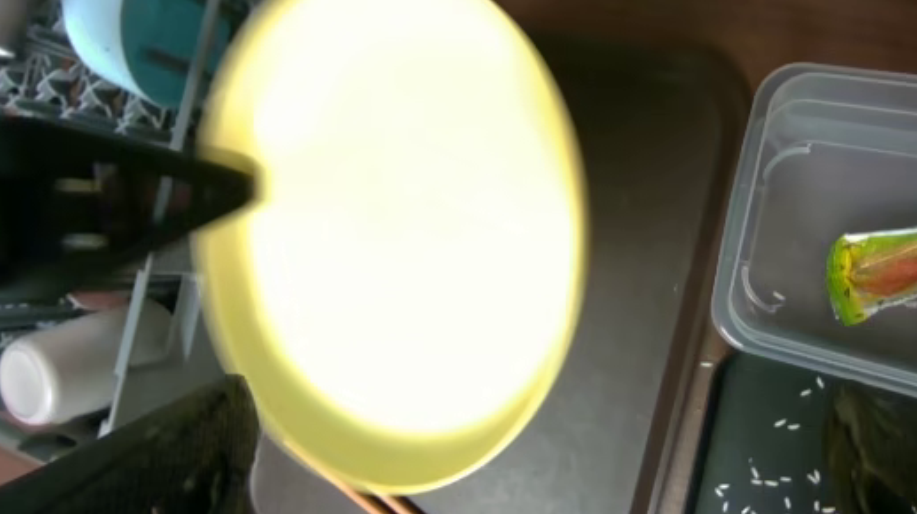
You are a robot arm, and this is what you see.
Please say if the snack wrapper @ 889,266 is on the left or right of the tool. Right, no doubt.
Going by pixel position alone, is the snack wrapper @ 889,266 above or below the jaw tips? In the image, the snack wrapper @ 889,266 is above the jaw tips.
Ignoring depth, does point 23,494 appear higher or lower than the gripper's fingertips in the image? Point 23,494 is lower in the image.
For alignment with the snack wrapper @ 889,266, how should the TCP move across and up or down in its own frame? Move 19.0cm right and 8.0cm down.
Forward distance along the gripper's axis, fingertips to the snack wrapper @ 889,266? Roughly 19.8cm.
